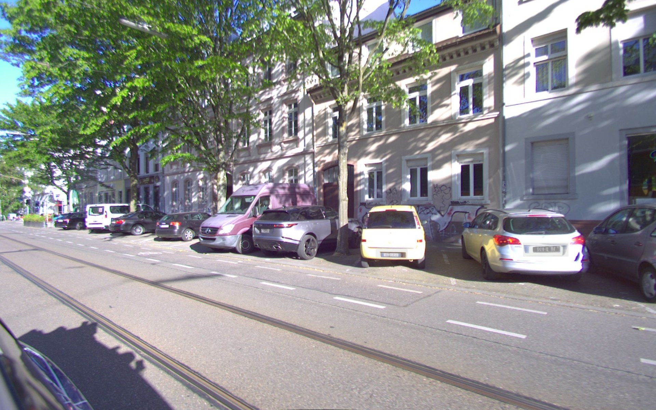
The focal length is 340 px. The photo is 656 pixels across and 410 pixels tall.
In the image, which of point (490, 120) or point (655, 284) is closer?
point (655, 284)

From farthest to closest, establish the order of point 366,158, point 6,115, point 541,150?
point 6,115 → point 366,158 → point 541,150

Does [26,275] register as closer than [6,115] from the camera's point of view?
Yes

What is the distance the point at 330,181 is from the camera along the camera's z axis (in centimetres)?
1859

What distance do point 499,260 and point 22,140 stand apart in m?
42.4

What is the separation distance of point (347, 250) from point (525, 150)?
278 inches

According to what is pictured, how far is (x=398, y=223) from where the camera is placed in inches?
336

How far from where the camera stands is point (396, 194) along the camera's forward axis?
15.0 metres

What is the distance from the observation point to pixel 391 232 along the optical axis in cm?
849

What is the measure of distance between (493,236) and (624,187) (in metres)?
6.31

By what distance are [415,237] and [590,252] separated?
3384mm

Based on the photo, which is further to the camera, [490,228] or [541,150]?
[541,150]

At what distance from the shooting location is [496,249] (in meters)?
6.78

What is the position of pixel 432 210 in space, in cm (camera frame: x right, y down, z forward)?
(451, 27, 1401)

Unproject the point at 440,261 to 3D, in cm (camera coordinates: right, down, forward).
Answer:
(323, 155, 933)

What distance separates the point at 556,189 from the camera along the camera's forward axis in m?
11.4

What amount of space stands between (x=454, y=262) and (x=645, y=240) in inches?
153

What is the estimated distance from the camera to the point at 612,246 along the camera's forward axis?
665 cm

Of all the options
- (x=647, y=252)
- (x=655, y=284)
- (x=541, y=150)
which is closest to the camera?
(x=647, y=252)

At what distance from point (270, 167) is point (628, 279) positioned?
17048 millimetres

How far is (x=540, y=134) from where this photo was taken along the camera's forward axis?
37.7ft

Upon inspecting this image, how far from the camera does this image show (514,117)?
1201 centimetres

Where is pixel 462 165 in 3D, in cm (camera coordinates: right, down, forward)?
(552, -148, 1347)
